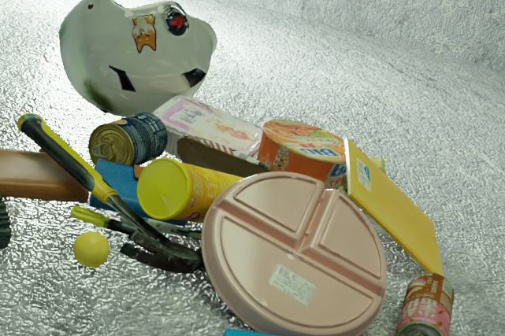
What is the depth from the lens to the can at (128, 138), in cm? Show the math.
Opposite edges: (89, 152), (166, 129)
True size across the line of sight ~ 11.9 cm
Size in the image = sqrt((166 - 89)**2 + (152 - 129)**2) = 80 px
Focal length ~ 720 px
Depth = focal length * true size / size in the image = 720 * 11.9 / 80 = 107.1 cm
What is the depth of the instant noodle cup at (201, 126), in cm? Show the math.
Opposite edges: (162, 123), (261, 128)
True size across the line of sight ~ 15.8 cm
Size in the image = sqrt((261 - 162)**2 + (128 - 123)**2) = 99 px
Depth = focal length * true size / size in the image = 720 * 15.8 / 99 = 114.9 cm
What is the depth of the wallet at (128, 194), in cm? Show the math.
Opposite edges: (88, 199), (186, 223)
True size across the line of sight ~ 13.5 cm
Size in the image = sqrt((186 - 88)**2 + (223 - 199)**2) = 101 px
Depth = focal length * true size / size in the image = 720 * 13.5 / 101 = 96.2 cm
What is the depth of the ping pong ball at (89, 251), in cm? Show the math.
Opposite edges: (72, 249), (109, 249)
True size across the line of sight ~ 4.1 cm
Size in the image = 109 - 72 = 37 px
Depth = focal length * true size / size in the image = 720 * 4.1 / 37 = 79.8 cm
